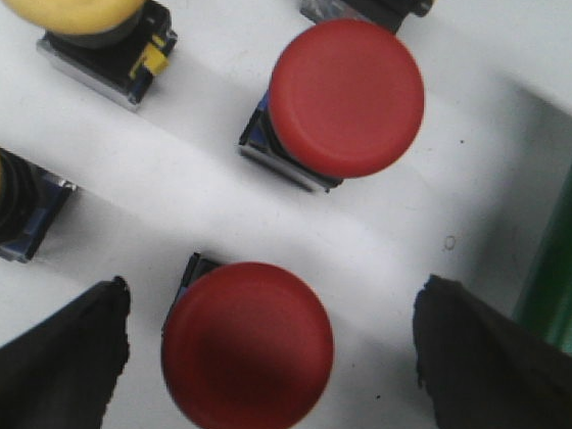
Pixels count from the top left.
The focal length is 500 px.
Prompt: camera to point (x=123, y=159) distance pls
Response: The depth is 7.1 in.

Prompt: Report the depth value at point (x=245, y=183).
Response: I'd say 7.4 in.

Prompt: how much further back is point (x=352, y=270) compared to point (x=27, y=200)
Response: 2.0 in farther.

